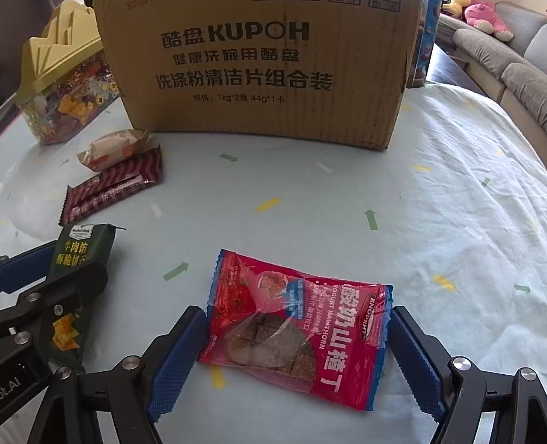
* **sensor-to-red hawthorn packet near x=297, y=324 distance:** 10cm.
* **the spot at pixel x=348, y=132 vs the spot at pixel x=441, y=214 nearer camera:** The spot at pixel x=441, y=214.
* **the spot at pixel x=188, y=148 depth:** 20cm.
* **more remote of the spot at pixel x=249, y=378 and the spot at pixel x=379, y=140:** The spot at pixel x=379, y=140.
